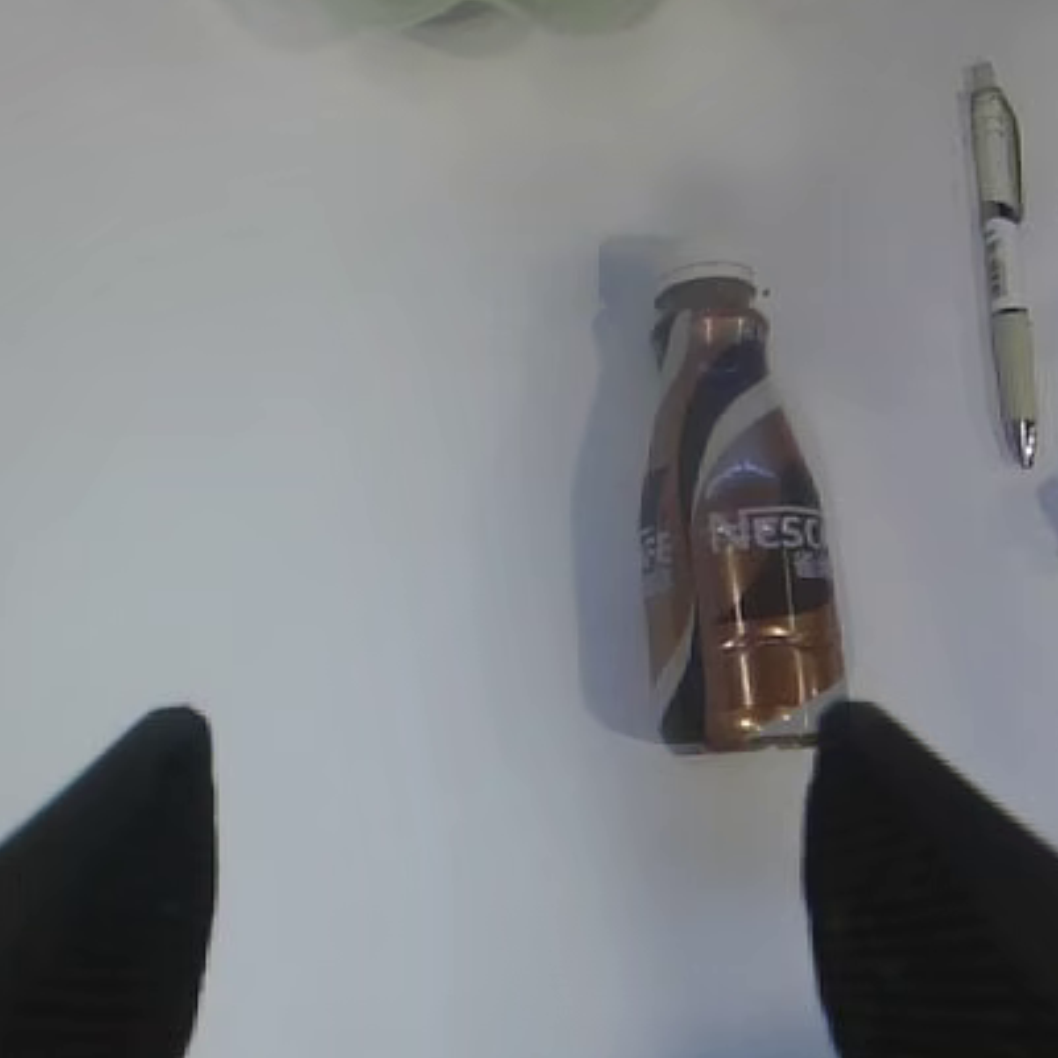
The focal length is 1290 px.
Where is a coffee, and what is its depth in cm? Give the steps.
Pixel: (729, 539)
Edges: (719, 264), (750, 751)
Apparent size = √((750 - 719)² + (751 - 264)²) = 488 px
Real size ≈ 15.3 cm
Distance = focal length · real size / apparent size = 1290 · 15.3 / 488 = 40.4 cm
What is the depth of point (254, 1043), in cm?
39.9
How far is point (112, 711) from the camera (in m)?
0.416
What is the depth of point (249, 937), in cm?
40.5
